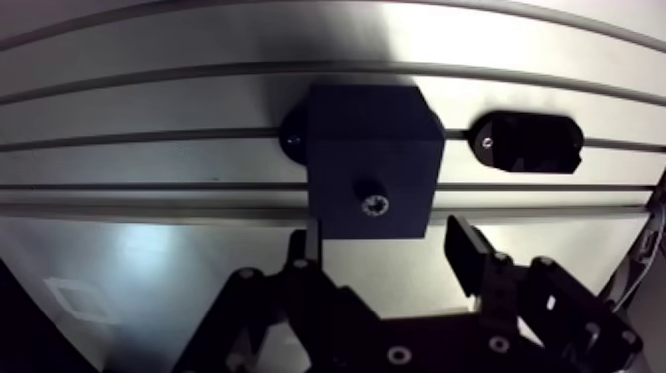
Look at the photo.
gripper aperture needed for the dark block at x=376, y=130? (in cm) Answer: Approximately 7.3 cm.
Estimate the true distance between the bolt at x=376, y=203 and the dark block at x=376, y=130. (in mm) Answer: Best guess: 42 mm.
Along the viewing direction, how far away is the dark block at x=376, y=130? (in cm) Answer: Estimated at 20.3 cm.
